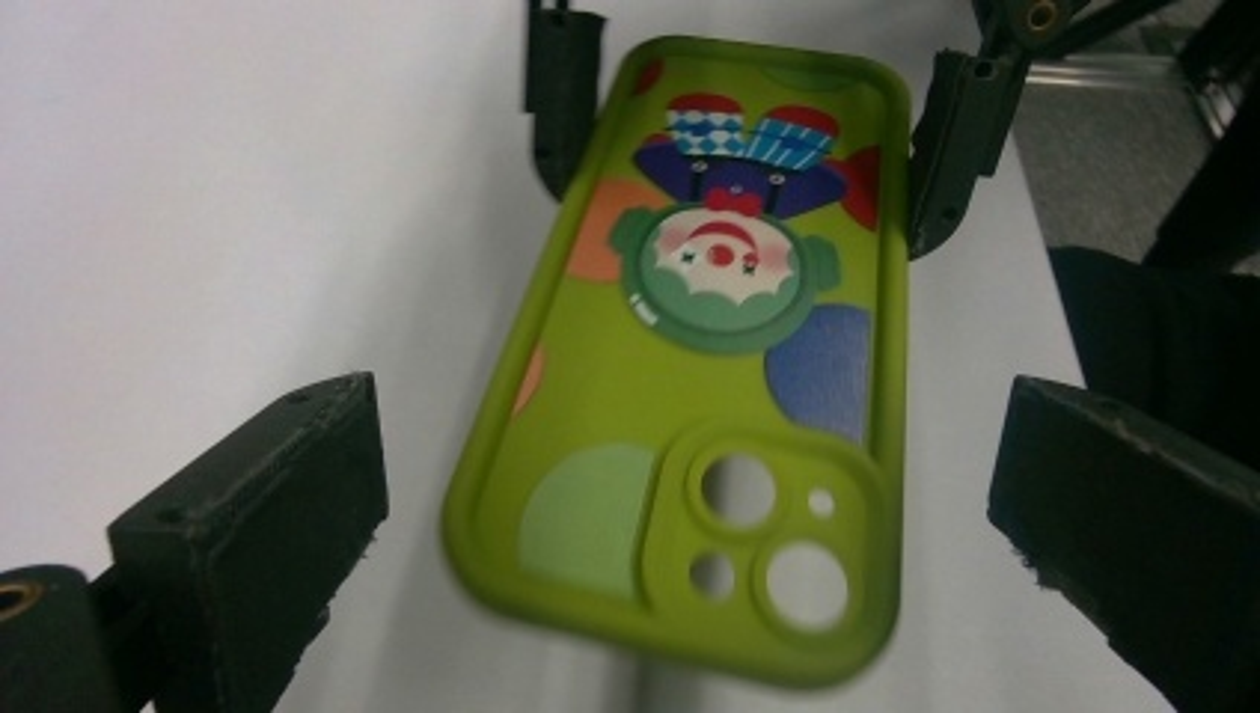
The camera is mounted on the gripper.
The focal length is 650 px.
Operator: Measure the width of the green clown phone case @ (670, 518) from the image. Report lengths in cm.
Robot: 7.3 centimetres
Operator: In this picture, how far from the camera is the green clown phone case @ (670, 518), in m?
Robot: 0.105 metres
